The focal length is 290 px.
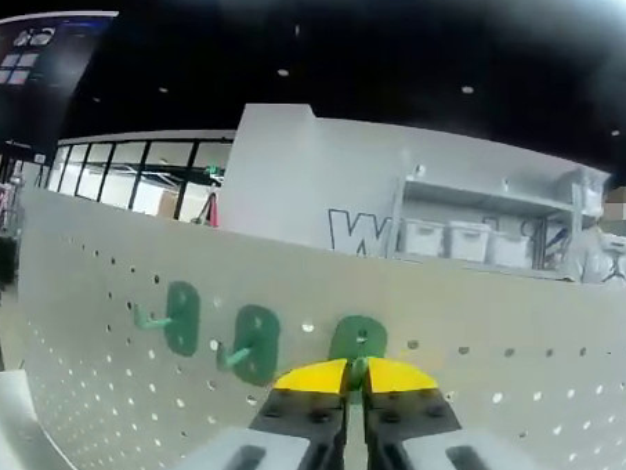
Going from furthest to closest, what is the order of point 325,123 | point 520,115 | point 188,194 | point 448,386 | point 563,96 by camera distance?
point 188,194 > point 325,123 > point 520,115 > point 563,96 > point 448,386

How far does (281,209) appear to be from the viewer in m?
2.767

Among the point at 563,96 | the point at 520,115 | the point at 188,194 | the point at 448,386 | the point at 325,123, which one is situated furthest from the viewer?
the point at 188,194

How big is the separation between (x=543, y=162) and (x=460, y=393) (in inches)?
128.06

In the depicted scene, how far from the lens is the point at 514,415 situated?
0.430 ft

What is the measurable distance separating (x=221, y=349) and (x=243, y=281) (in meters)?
0.042

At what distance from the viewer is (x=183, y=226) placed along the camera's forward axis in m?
0.164

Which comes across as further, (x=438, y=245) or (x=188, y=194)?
(x=188, y=194)

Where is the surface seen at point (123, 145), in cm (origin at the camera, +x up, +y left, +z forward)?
(157.4, 359.2, 444.5)

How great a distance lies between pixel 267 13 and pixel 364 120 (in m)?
1.532

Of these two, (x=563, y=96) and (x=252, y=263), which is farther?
(x=563, y=96)

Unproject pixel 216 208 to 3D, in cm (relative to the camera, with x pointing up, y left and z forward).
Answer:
(26.0, 97.5, 282.3)

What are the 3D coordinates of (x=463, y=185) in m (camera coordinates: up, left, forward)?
(0.362, -1.110, 1.946)

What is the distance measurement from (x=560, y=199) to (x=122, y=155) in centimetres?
643.9

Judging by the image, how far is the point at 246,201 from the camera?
2830 millimetres

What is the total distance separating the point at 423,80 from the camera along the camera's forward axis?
6.870ft

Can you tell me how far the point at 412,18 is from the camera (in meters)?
1.514

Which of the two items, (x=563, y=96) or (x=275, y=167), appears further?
(x=275, y=167)

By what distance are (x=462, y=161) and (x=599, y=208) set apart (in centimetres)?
144.9

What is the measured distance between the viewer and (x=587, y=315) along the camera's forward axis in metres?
0.122

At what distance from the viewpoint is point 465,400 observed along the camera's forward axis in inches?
5.55

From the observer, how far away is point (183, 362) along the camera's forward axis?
154 mm

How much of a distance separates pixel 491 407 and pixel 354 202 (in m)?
2.659
